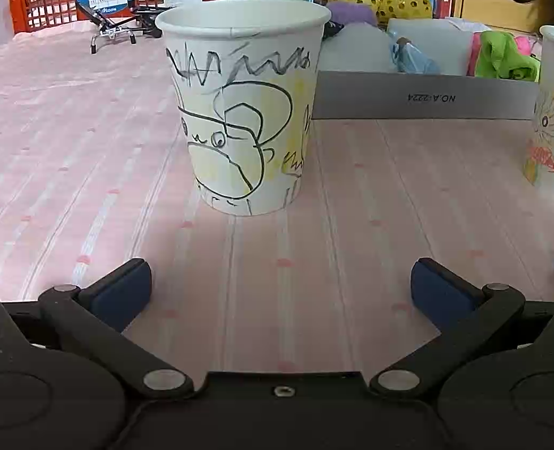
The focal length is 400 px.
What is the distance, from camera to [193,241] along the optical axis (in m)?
0.17

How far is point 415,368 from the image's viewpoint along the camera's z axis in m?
0.07

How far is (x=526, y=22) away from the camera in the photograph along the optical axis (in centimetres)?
52.0

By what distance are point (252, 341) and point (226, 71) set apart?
9.7cm

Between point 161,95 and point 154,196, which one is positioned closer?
point 154,196

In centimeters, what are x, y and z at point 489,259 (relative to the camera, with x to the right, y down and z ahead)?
(9.5, 1.8, 16.2)

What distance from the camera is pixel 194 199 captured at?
0.644ft

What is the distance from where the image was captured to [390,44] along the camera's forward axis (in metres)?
0.27

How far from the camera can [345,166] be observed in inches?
8.57

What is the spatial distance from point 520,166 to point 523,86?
0.07 m

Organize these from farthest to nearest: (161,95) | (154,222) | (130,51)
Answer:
(130,51) → (161,95) → (154,222)

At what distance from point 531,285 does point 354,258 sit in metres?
0.08

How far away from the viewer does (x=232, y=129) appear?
6.14 inches

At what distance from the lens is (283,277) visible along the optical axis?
160mm

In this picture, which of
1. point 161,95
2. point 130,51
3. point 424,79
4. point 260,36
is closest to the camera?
point 260,36

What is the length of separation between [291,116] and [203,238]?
66 millimetres

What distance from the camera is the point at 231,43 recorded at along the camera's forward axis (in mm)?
128

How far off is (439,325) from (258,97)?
0.10 m

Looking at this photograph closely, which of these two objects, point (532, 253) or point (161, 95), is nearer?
point (532, 253)

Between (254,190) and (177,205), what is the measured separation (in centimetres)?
4.1

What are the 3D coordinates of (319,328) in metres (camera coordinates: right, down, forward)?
(0.015, 0.038, 0.141)

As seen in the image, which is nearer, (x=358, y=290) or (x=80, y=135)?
(x=358, y=290)

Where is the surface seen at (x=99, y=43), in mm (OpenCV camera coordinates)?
(-217, -211, 411)
